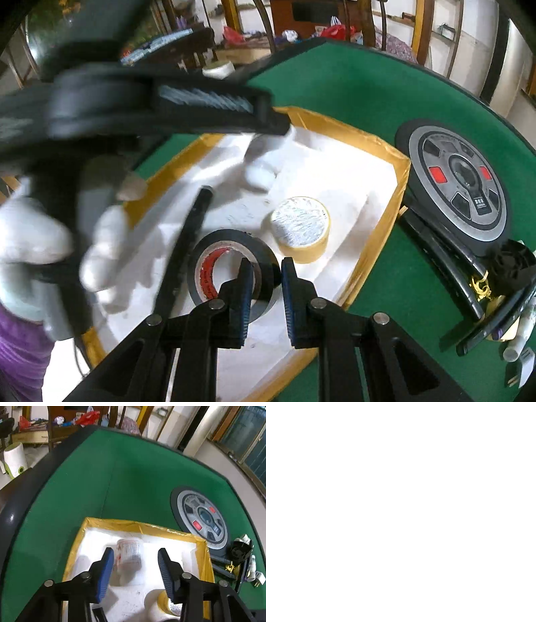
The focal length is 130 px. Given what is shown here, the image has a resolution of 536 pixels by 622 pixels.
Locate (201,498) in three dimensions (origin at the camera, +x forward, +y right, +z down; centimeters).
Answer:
(35.8, 21.5, -5.1)

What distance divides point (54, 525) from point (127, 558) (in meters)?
0.12

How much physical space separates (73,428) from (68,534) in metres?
1.50

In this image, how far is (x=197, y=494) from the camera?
0.36m

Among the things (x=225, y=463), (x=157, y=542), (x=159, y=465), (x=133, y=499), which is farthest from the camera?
(x=225, y=463)

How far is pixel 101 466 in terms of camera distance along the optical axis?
295 millimetres

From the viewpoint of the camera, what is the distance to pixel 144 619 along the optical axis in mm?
122

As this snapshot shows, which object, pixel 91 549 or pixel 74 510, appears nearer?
pixel 91 549

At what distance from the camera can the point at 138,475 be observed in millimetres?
317

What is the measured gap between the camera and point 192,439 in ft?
4.96

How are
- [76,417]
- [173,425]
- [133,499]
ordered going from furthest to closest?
[173,425] > [76,417] > [133,499]

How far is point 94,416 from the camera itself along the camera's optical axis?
1344mm

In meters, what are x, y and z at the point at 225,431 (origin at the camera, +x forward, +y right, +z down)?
(1.300, 1.452, -1.335)

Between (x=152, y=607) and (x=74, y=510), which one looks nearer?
(x=152, y=607)

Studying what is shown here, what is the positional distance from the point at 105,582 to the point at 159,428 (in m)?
2.25

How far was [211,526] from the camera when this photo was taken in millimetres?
290

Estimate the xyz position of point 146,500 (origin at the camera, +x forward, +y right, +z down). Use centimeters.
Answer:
(26.8, 2.9, -2.8)

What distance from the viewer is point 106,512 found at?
21.7 cm

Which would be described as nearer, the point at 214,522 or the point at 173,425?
the point at 214,522

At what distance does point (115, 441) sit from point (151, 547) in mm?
408

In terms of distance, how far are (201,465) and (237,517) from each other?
1.170 ft

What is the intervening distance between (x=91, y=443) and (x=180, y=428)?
2120 mm

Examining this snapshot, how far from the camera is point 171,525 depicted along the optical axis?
248 millimetres
